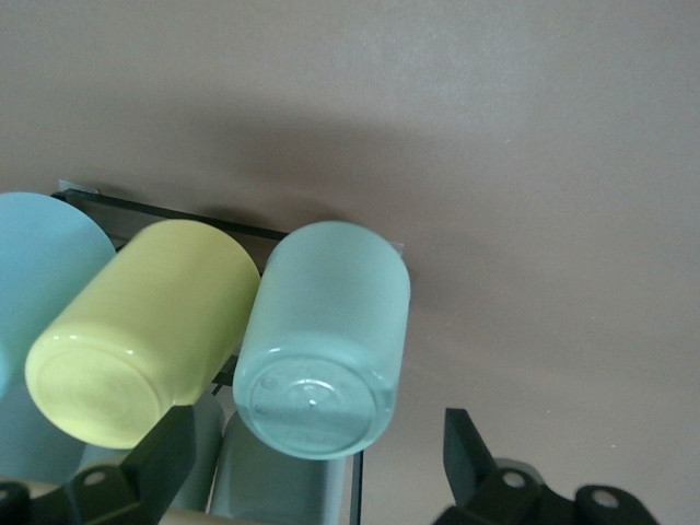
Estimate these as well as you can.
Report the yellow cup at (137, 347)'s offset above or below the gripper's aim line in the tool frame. 3.4cm up.
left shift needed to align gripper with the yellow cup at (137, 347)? Yep.
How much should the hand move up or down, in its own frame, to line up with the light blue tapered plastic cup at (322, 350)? 3.3cm up.
